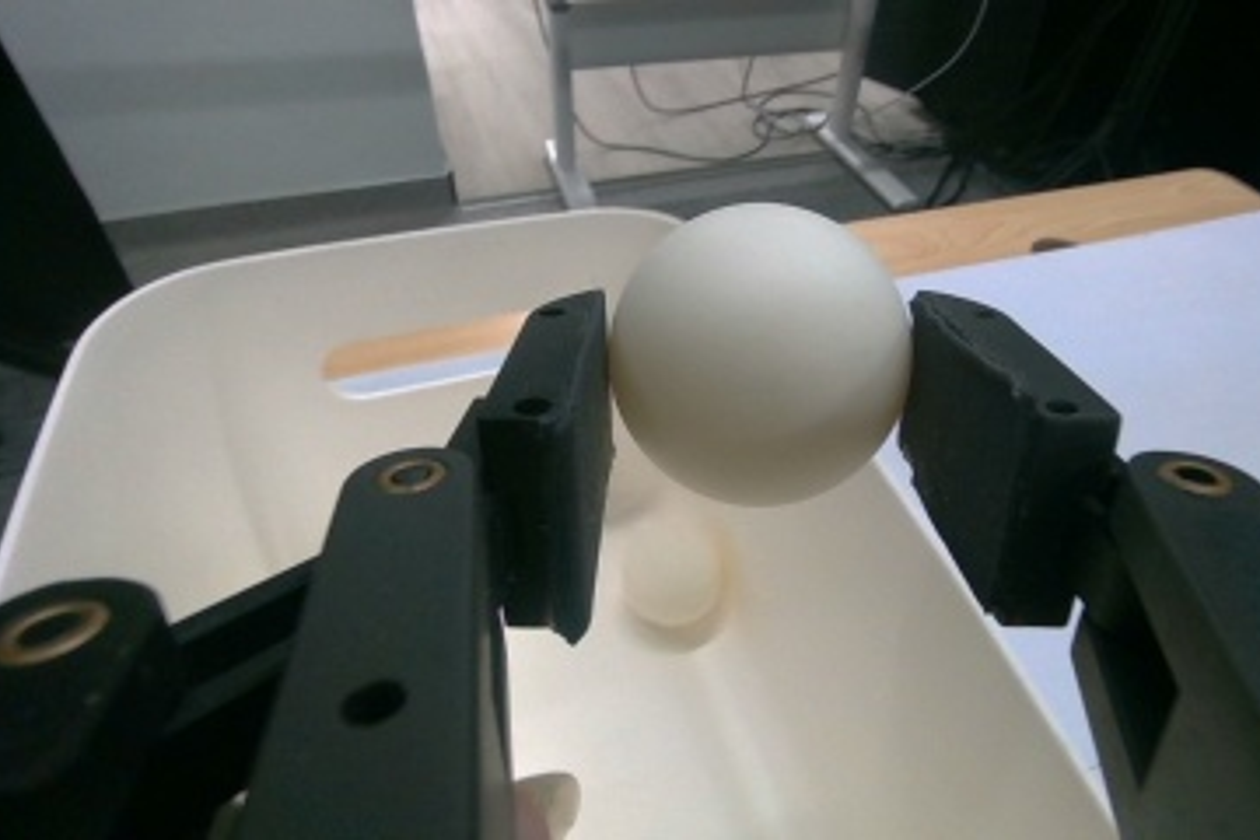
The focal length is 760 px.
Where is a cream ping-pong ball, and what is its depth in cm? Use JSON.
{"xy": [757, 344], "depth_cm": 9.8}
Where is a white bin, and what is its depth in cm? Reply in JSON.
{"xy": [831, 715], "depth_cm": 23.6}
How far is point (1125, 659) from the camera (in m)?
0.07
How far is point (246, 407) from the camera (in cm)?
25.1
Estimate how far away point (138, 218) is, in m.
1.45
